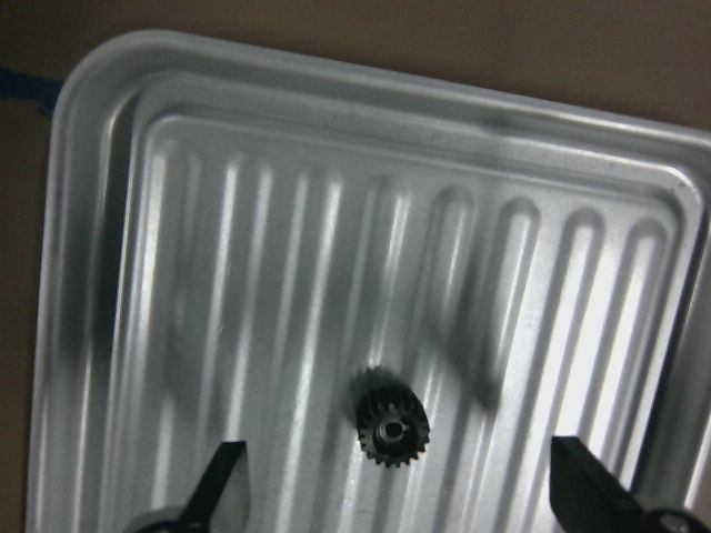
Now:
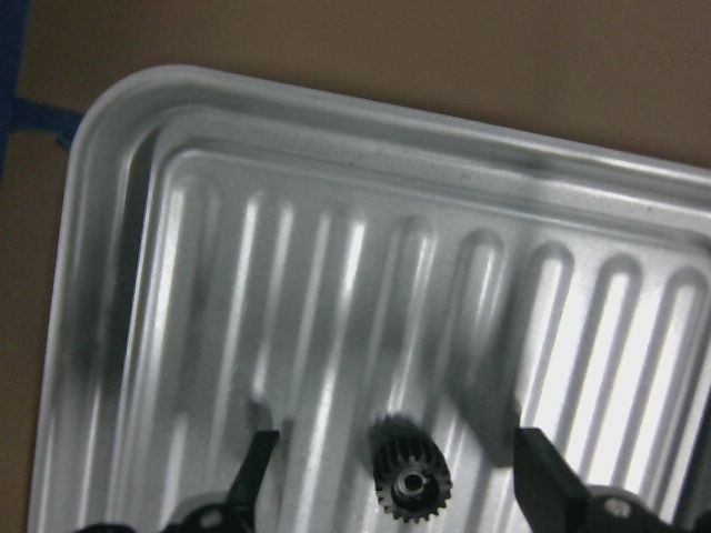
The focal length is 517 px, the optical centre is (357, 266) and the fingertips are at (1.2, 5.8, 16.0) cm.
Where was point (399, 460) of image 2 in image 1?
[379, 408]
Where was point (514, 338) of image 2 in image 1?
[486, 290]
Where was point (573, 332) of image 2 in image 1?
[541, 284]
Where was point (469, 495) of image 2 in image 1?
[447, 443]
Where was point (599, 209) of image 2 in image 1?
[563, 164]
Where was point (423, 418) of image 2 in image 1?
[402, 369]
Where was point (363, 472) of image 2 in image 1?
[347, 423]
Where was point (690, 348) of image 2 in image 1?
[651, 295]
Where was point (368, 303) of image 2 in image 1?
[347, 261]
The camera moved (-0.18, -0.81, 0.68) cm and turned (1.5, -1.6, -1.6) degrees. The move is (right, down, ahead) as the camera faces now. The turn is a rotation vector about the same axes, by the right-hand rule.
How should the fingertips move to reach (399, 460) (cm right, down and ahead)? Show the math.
Match in image 1: (379, 408)
Lens distortion: small
Corrected for the turn = (379, 408) rotated by (-1.5, 1.6, 1.6) degrees = (390, 424)
Shift in y = 424 - 460 = -36 px
Pixels from centre = 424 - 266 = 158 px
Depth = (focal length · move down - pixels from centre · move ahead) / shift = (517 · (-0.81) - 158 · 0.68) / (-36) = (-418.77 - 107.44) / (-36) = -526.21 / (-36) = 14.6 cm
Right of the camera = (x - centre x) · depth / focal length = (399 - 357) · 14.6 / 517 = 1.2 cm
Down from the camera = (y - centre y) · depth / focal length = (460 - 266) · 14.6 / 517 = 5.5 cm
Offset = (right, down, depth) - fingertips = (1.2, 5.5, 14.6) - (1.2, 5.8, 16.0) = (0.0, -0.3, -1.4) cm
Between the fingers? yes
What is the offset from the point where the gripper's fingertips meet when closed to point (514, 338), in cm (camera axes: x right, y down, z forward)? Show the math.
Match in image 1: (486, 290)
Lens distortion: small
Corrected for the turn = (486, 290) rotated by (-1.5, 1.6, 1.6) degrees = (501, 308)
Shift in y = 308 - 338 = -30 px
Pixels from centre = 308 - 266 = 42 px
Depth = (focal length · move down - pixels from centre · move ahead) / shift = (517 · (-0.81) - 42 · 0.68) / (-30) = (-418.77 - 28.56) / (-30) = -447.33 / (-30) = 14.9 cm
Right of the camera = (x - centre x) · depth / focal length = (514 - 357) · 14.9 / 517 = 4.5 cm
Down from the camera = (y - centre y) · depth / focal length = (338 - 266) · 14.9 / 517 = 2.1 cm
Offset = (right, down, depth) - fingertips = (4.5, 2.1, 14.9) - (1.2, 5.8, 16.0) = (3.3, -3.7, -1.1) cm
Between the fingers? no
